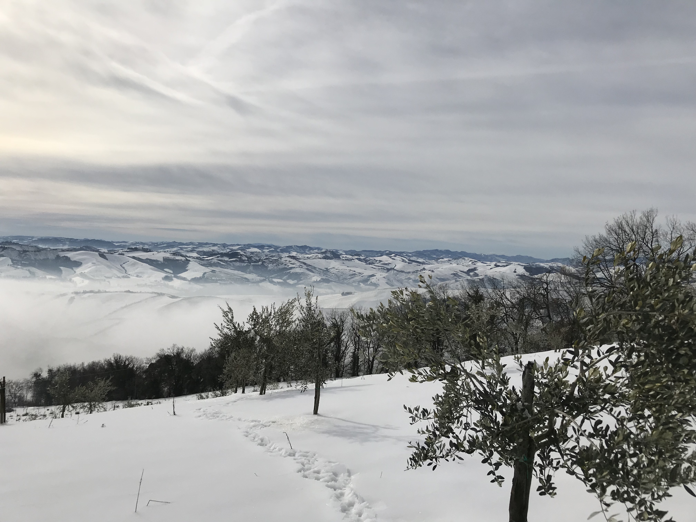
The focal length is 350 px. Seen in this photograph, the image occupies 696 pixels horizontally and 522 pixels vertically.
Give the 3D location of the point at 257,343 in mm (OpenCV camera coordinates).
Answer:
(-7473, 6829, 29219)

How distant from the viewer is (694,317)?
3.02m

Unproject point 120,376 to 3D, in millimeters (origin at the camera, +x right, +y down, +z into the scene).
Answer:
(-45950, 23420, 71250)

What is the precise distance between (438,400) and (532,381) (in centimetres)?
150

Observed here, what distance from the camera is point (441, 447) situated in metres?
5.07

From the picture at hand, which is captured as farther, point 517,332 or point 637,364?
point 517,332

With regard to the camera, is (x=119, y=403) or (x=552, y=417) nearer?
(x=552, y=417)

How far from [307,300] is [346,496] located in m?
11.9

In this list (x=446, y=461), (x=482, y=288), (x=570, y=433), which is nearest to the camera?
(x=446, y=461)

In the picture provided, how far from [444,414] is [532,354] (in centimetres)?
2027

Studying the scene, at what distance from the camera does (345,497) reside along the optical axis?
7410 mm

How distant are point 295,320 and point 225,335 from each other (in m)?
10.4

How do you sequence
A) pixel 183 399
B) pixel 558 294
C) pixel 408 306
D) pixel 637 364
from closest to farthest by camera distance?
1. pixel 637 364
2. pixel 408 306
3. pixel 183 399
4. pixel 558 294

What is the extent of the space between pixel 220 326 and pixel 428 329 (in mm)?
31932

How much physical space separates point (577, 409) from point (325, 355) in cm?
1493

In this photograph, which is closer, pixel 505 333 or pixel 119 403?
pixel 505 333

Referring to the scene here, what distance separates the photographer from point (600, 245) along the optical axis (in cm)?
3059

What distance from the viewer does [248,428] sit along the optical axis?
13.2 m

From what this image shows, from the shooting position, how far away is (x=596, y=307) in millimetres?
3896

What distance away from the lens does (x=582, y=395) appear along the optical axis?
13.3 ft

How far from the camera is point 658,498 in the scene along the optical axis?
326 cm

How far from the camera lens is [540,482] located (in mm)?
3680

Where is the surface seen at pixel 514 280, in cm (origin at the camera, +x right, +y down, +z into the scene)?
(3146, 373, 6650)
